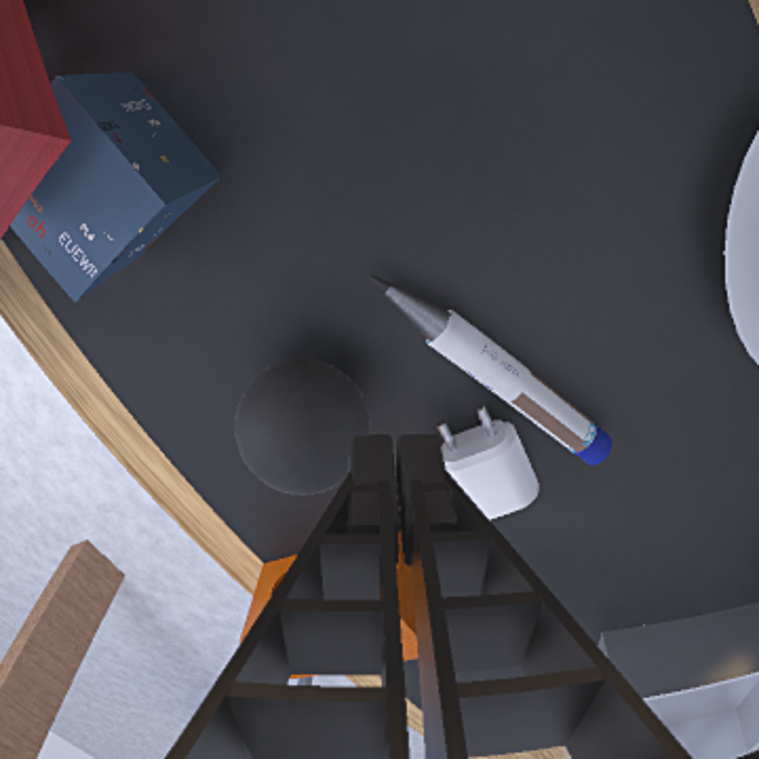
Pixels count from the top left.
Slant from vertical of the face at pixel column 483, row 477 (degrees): 90
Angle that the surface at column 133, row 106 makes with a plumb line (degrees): 0
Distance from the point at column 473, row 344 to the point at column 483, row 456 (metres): 0.051
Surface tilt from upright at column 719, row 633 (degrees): 0
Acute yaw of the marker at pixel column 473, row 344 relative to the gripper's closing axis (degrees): 36
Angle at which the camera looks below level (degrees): 59
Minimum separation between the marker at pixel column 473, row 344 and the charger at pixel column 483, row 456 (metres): 0.007
